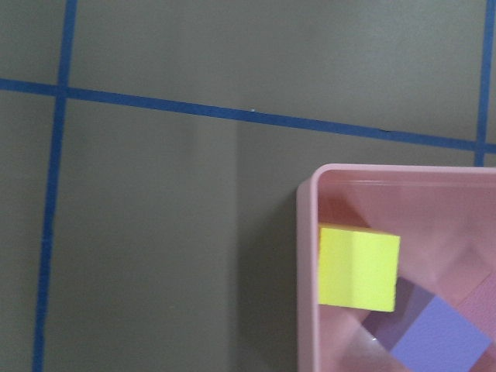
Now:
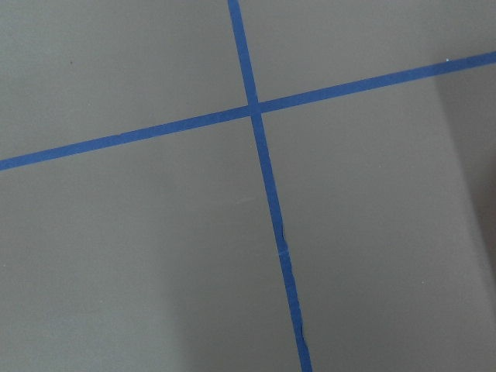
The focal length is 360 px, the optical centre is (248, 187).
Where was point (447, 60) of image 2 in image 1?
[253, 110]
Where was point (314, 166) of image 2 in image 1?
[102, 165]
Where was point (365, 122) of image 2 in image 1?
[163, 140]
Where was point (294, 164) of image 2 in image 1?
[83, 158]
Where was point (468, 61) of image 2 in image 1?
[270, 117]
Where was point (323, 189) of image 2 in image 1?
[104, 190]
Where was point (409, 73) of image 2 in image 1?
[216, 109]
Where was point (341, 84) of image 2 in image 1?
[152, 97]
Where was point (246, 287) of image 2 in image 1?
out of view
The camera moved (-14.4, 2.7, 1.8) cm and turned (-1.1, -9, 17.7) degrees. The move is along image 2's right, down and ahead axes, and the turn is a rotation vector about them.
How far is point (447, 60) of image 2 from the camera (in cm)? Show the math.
Match in image 1: (253, 110)
Lens distortion: small
Without the rotation = (253, 110) rotated by (1.1, 9, -17.7) degrees = (284, 95)
Disparity in x = 284 − 447 = -163 px
Pixels from centre = 284 − 248 = 36 px
Depth = (focal length × move right − pixels from centre × move ahead) ÷ disparity = (360 × (-14.4) − 36 × 1.8) ÷ (-163) = (-5184 − 64.8) ÷ (-163) = -5248.8 ÷ (-163) = 32.2 cm
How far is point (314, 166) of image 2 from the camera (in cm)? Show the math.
Match in image 1: (102, 165)
Lens distortion: small
Without the rotation = (102, 165) rotated by (1.1, 9, -17.7) degrees = (163, 194)
Disparity in x = 163 − 314 = -151 px
Pixels from centre = 163 − 248 = -85 px
Depth = (focal length × move right − pixels from centre × move ahead) ÷ disparity = (360 × (-14.4) − (-85) × 1.8) ÷ (-151) = (-5184 − (-153)) ÷ (-151) = -5031 ÷ (-151) = 33.3 cm
